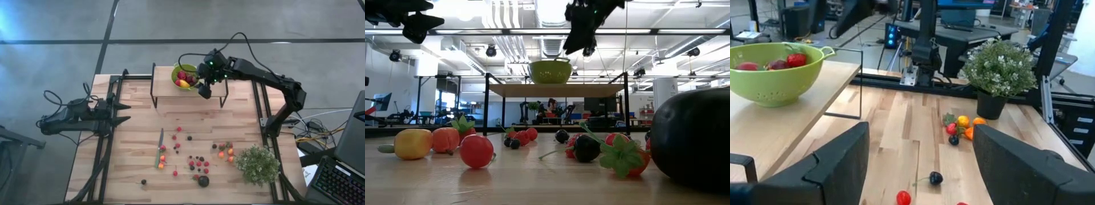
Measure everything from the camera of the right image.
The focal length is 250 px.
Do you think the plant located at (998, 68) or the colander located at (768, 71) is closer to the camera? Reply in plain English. Comparing the plant located at (998, 68) and the colander located at (768, 71), the smaller distance from the camera belongs to the colander.
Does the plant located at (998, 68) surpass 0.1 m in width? Yes
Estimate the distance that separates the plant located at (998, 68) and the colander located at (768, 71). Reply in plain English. The distance from the plant located at (998, 68) to the colander located at (768, 71) is 20.8 in.
